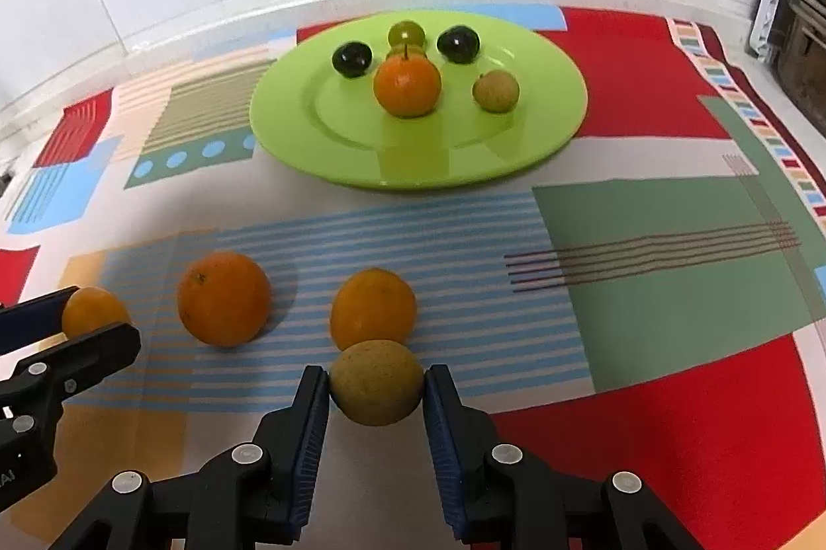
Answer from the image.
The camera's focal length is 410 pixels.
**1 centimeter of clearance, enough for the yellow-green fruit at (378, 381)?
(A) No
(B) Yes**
A

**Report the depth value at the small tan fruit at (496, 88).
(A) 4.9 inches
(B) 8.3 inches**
B

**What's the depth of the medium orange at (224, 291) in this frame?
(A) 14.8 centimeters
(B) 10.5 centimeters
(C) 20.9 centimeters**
A

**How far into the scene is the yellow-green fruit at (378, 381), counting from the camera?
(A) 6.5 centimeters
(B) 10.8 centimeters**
B

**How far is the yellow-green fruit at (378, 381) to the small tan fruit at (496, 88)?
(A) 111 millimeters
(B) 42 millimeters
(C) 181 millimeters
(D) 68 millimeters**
C

